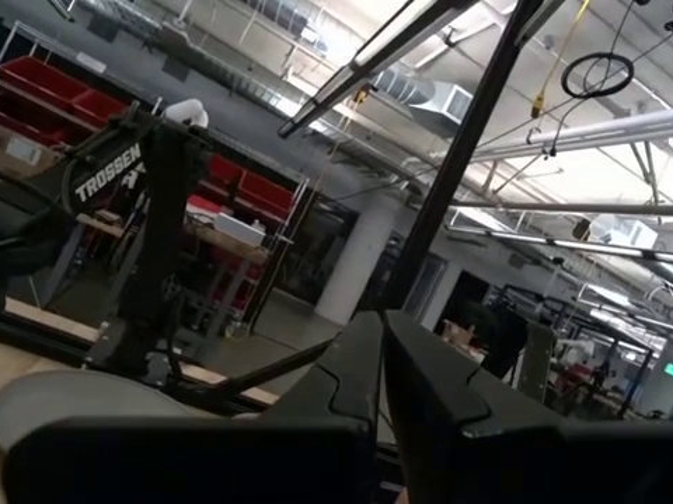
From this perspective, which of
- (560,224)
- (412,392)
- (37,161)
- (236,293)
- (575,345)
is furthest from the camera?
(560,224)

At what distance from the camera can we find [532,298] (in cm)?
489.5

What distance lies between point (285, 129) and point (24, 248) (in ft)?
15.77

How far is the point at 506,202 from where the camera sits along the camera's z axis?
15.341 feet

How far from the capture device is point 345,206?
5.26 metres

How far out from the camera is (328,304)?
5.17 metres

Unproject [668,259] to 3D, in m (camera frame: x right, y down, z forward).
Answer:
(3.361, 0.078, 4.485)

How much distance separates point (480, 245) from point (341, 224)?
1589 mm

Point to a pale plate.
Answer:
(77, 406)

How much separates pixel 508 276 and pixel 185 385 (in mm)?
4852

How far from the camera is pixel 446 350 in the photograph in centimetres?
8.2

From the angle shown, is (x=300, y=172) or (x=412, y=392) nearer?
(x=412, y=392)

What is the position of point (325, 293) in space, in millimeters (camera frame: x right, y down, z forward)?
(-118, 472, 5183)

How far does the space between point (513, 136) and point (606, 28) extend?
1.20m

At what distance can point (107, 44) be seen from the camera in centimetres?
445.8

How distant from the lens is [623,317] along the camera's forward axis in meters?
4.78

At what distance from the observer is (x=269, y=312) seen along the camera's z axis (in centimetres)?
485.4

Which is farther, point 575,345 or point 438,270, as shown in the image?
point 438,270
